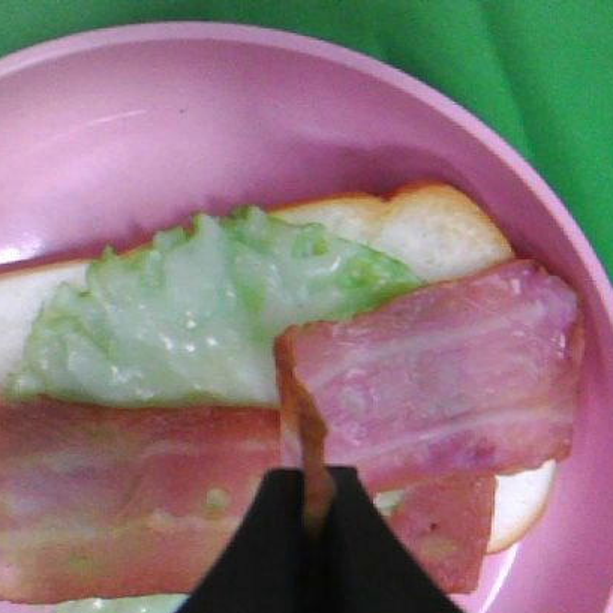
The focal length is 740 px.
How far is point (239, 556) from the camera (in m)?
0.089
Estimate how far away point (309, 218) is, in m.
0.172
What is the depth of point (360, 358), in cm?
17.0
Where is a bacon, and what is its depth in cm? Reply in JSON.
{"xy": [66, 501], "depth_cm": 16.3}
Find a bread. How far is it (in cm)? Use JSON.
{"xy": [426, 225], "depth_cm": 17.6}
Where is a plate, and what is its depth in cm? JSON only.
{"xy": [87, 141], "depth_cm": 17.8}
